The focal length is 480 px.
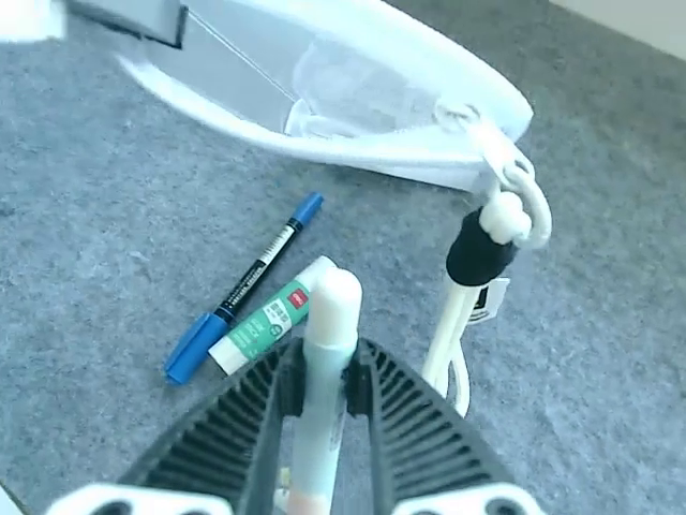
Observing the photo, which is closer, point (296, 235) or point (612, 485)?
point (612, 485)

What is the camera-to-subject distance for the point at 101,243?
0.312 m

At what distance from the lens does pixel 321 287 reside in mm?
112

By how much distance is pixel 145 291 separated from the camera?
292mm

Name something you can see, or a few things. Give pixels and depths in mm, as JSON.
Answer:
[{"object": "blue marker", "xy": [241, 291], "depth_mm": 280}, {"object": "glue stick", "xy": [258, 327], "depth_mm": 258}, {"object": "white pen", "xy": [333, 306], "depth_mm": 111}]

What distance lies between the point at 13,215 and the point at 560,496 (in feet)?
1.219

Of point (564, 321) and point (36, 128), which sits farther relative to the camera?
point (36, 128)

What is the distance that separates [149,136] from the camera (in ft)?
1.192

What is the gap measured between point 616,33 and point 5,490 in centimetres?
52.6

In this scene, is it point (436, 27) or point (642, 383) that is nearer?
point (642, 383)

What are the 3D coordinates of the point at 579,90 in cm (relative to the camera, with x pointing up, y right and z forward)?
(12.9, 17.3, 37.4)

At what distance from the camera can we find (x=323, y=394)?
12.2 cm

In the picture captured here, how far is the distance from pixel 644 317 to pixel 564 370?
0.202 ft

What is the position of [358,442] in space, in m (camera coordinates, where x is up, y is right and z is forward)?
(-0.092, 0.002, 0.243)

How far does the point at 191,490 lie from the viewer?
3.05 inches

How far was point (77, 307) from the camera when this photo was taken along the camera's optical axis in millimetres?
287

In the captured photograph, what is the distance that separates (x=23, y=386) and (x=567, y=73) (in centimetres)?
42.8

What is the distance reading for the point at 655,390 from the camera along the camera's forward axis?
0.834 ft
